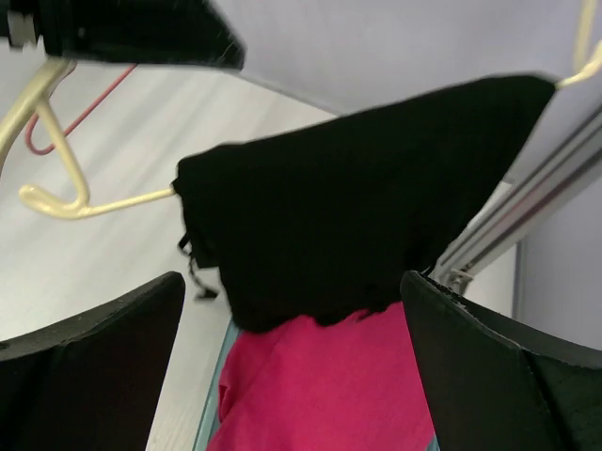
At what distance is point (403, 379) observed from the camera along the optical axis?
42.0cm

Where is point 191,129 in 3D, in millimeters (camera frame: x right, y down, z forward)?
(-205, -187, 689)

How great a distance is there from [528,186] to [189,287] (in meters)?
0.444

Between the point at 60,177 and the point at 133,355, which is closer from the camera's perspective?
the point at 133,355

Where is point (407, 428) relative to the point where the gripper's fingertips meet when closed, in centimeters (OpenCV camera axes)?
(11.7, 19.3, 23.9)

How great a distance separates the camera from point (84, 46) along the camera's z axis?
0.133 meters

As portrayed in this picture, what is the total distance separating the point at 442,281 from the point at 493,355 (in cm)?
48.9

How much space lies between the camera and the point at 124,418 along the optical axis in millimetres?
98

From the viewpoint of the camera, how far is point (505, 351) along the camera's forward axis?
7.5cm

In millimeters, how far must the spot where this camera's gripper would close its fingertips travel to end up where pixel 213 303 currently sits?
403

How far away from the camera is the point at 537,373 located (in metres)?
0.066

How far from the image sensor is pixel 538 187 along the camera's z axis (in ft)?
1.208

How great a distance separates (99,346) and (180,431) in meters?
0.423

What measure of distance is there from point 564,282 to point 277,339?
44.3cm

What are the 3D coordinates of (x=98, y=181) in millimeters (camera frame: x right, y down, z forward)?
(-333, -77, 601)

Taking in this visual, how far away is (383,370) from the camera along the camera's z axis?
43.2cm

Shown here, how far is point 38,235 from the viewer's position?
1.762 ft

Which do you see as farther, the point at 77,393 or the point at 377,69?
the point at 377,69

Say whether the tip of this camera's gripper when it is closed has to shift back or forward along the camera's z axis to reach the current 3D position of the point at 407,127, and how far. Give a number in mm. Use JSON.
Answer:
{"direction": "forward", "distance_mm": 66}

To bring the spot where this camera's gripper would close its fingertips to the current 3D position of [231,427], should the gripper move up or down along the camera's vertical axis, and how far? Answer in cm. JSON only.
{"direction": "down", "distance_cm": 18.4}

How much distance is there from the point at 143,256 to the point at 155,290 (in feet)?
1.521

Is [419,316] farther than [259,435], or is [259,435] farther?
[259,435]

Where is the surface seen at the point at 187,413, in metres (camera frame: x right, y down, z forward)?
(-0.138, 0.227, 0.447)

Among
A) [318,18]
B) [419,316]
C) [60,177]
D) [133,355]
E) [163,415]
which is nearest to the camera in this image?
[133,355]

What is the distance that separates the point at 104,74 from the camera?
0.734 m

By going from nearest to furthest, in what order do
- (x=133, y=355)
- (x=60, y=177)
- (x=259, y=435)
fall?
(x=133, y=355) < (x=259, y=435) < (x=60, y=177)

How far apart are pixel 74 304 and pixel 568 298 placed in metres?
0.696
